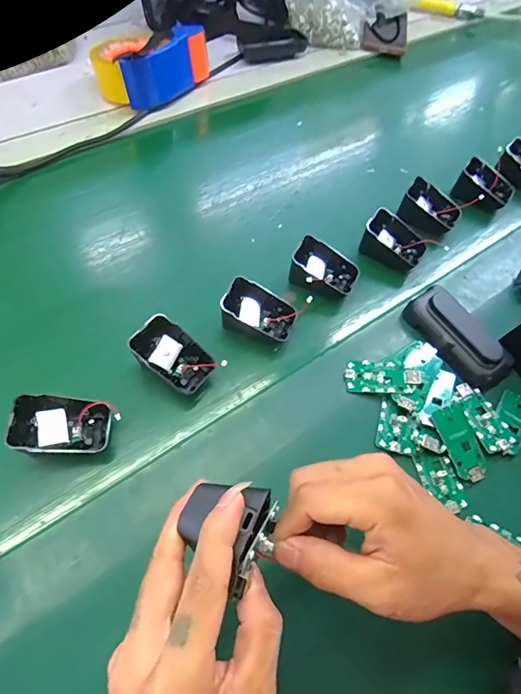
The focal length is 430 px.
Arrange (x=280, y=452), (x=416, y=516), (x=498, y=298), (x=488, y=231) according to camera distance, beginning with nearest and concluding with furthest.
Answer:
1. (x=416, y=516)
2. (x=280, y=452)
3. (x=498, y=298)
4. (x=488, y=231)

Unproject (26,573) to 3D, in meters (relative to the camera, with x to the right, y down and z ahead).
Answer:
(-0.159, 0.154, 0.295)

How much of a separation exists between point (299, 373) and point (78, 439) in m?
0.19

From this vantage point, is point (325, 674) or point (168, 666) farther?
point (325, 674)

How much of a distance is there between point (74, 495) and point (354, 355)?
0.26m

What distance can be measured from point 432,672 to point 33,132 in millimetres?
705

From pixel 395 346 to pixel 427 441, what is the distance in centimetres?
10.0

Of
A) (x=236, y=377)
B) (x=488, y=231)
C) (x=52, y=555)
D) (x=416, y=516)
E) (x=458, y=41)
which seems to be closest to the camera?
(x=416, y=516)

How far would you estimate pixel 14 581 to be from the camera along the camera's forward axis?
29.4cm

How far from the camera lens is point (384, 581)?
0.22 m

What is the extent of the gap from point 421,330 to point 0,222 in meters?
0.50

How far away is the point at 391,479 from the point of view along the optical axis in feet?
0.74

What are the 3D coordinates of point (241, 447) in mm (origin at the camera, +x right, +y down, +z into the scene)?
(-16, 83, 357)

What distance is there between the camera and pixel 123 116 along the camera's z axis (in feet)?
1.92

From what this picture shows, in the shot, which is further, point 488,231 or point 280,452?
point 488,231

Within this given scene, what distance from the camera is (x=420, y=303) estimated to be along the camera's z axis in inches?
16.73

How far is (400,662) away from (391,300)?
1.029ft

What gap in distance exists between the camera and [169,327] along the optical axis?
377 millimetres

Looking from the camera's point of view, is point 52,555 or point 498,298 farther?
point 498,298

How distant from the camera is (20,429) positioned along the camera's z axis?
31.8 centimetres

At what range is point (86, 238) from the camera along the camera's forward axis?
597 mm

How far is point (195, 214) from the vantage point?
554 millimetres

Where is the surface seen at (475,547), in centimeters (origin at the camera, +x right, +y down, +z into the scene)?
(12.0, 11.2, 24.1)
